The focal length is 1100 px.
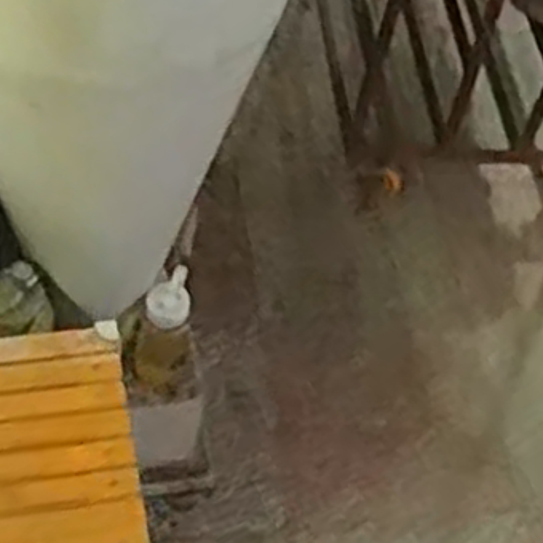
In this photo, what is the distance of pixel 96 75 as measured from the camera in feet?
3.443

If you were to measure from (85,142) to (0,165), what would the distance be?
0.095m

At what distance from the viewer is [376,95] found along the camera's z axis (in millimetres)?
2072

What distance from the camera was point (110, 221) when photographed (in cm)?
131.7

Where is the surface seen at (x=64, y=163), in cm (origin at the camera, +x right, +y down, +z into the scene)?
(-22.5, -11.8, 118.5)

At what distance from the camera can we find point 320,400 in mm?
1895

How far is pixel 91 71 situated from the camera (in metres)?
1.036

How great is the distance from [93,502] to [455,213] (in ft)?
3.818

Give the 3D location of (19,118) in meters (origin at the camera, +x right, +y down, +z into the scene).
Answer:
(-0.254, -0.154, 1.093)

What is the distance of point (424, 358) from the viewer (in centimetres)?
196.2

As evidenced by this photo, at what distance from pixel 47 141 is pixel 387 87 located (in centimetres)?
106.1

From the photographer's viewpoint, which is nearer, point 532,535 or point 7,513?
point 7,513

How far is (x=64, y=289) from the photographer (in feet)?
4.653

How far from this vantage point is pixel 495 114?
6.892ft

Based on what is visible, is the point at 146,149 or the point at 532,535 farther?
the point at 532,535

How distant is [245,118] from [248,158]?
9.1 cm

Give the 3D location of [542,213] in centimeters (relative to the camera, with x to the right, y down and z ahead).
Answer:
(52.7, -11.6, 217.5)

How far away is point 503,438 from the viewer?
189.5cm

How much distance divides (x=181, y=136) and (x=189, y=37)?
0.180m

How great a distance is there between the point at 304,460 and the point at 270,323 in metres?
0.256
